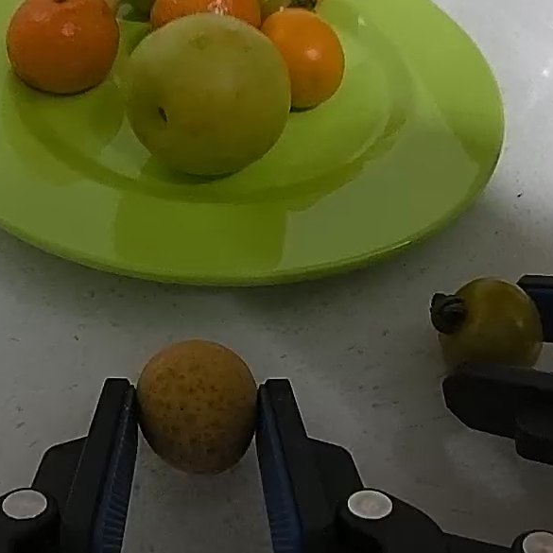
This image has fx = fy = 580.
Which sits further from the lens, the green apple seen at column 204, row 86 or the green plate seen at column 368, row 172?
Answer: The green plate
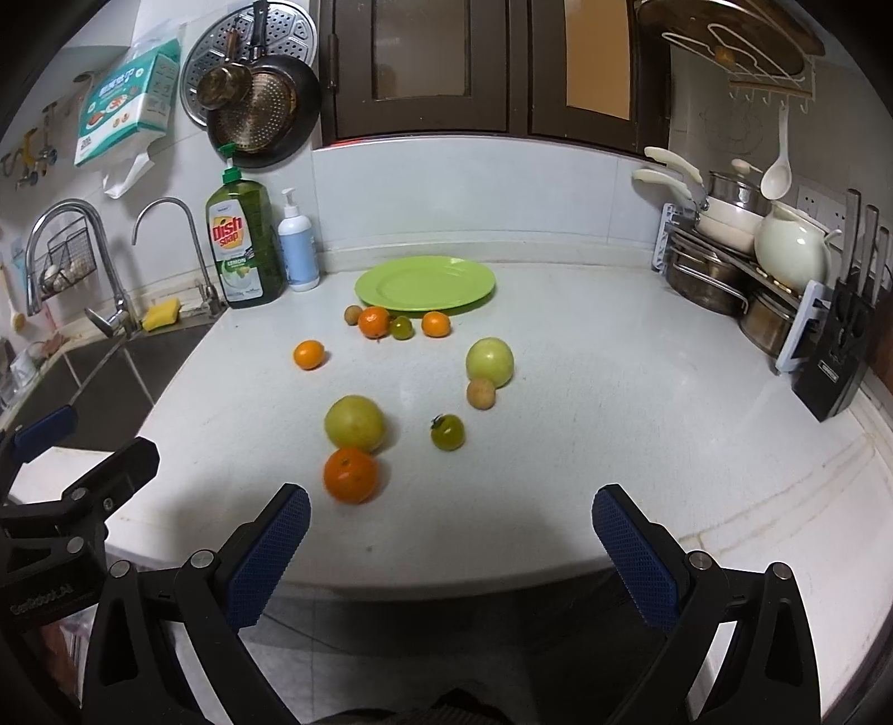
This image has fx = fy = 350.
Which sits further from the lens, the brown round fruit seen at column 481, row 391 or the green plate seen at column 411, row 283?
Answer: The green plate
